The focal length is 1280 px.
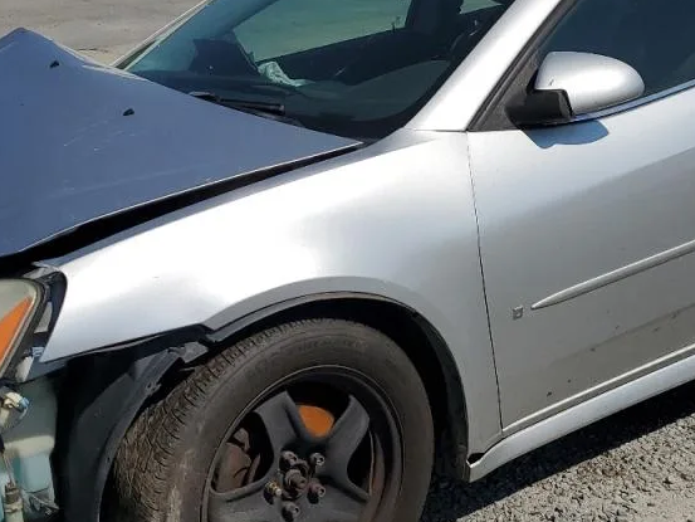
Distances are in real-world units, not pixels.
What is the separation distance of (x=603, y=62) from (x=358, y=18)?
103 centimetres

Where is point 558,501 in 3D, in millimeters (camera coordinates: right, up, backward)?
(577, -656, -3469)

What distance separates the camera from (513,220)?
119 inches

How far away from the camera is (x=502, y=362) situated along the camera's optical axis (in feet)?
10.1

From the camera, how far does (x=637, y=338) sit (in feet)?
10.8

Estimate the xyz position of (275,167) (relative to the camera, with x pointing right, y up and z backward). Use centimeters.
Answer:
(-16, 21, -287)

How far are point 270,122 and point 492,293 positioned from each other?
67 cm

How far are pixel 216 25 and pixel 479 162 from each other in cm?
134

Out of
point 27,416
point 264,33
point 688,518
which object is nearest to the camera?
point 27,416

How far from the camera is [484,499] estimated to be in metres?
3.54

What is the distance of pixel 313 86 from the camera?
344 cm

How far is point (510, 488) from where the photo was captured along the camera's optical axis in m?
3.58

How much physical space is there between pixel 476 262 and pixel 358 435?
48 cm

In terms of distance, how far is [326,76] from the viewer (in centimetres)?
350

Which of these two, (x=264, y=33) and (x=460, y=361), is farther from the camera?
(x=264, y=33)

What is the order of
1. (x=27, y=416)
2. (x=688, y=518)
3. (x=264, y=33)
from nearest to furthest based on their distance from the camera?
(x=27, y=416)
(x=688, y=518)
(x=264, y=33)

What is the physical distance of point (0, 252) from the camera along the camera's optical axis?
106 inches

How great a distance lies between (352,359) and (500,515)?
0.88 m

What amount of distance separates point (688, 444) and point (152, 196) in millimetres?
1842

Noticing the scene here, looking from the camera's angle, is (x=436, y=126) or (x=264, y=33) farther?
(x=264, y=33)

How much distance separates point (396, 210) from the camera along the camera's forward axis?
2.88 meters

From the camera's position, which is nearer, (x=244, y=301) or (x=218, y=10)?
(x=244, y=301)

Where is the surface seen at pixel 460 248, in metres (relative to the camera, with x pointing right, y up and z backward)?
(0.26, 0.03, -2.95)
